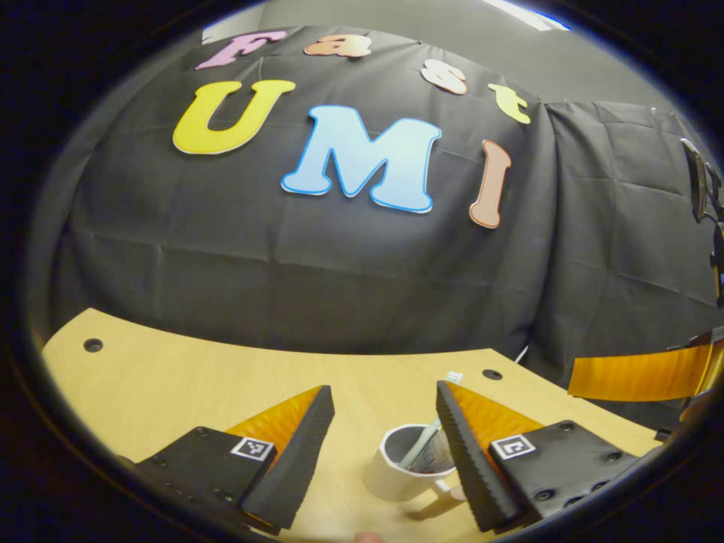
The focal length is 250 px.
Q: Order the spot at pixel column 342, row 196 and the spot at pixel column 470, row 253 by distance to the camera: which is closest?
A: spot at pixel column 342, row 196
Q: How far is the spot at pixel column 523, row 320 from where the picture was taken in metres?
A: 0.734
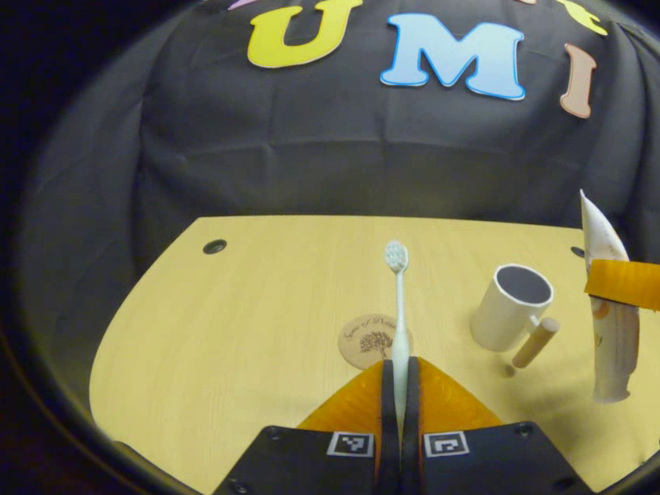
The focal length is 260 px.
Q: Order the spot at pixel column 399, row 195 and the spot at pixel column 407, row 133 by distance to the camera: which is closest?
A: spot at pixel column 407, row 133
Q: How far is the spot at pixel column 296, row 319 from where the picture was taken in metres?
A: 0.344
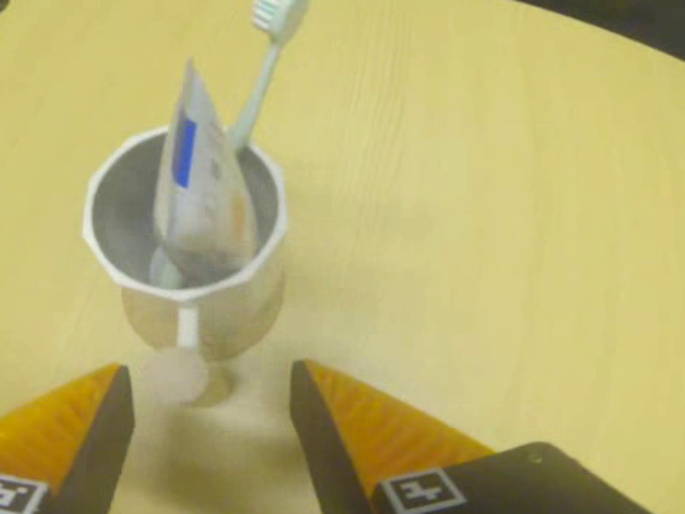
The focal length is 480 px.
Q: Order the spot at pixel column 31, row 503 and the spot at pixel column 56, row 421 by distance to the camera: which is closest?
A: spot at pixel column 31, row 503
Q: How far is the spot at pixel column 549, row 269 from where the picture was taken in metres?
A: 0.289
